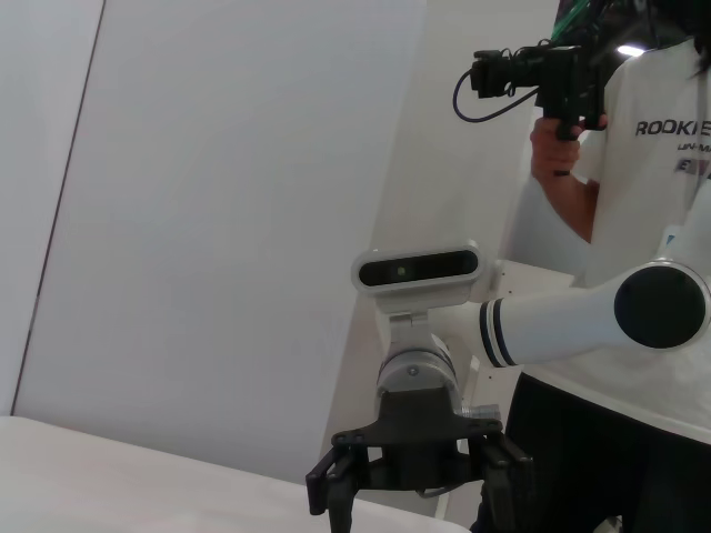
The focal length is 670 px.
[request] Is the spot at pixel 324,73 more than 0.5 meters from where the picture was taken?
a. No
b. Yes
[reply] b. Yes
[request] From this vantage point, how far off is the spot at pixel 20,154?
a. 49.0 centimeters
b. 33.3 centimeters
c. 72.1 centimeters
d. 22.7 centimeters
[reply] c. 72.1 centimeters
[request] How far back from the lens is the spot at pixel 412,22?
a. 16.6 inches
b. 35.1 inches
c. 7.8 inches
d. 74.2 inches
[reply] b. 35.1 inches
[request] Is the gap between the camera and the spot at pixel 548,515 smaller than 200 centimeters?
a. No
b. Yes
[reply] b. Yes
